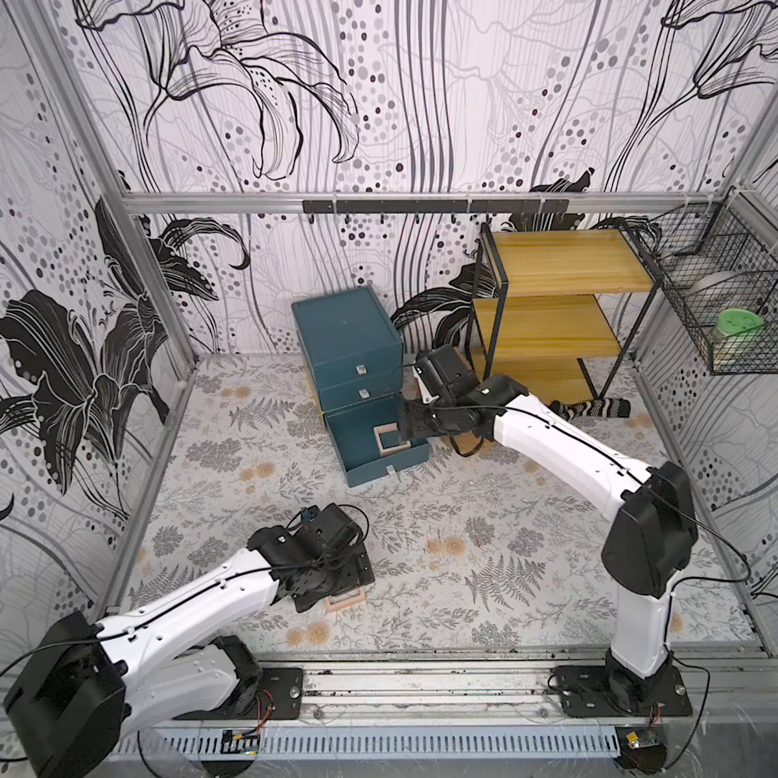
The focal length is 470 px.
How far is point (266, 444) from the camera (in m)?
1.070
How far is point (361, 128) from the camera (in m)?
0.853
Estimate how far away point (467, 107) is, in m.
0.828
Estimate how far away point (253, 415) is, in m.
1.118
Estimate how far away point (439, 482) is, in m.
1.006
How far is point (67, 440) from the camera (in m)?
0.819
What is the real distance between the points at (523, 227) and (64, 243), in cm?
86.6
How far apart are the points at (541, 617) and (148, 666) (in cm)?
63.3
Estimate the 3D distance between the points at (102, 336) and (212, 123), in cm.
44.3
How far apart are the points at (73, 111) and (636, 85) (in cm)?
94.7
